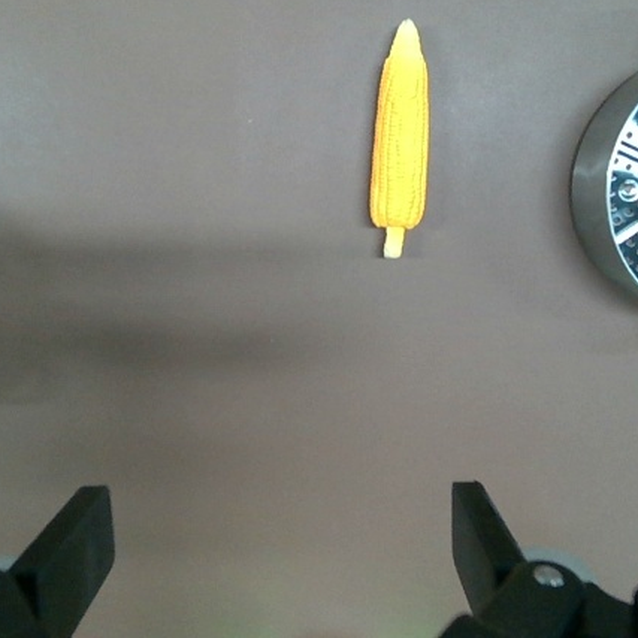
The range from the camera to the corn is 51.0cm.
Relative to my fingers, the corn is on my right.
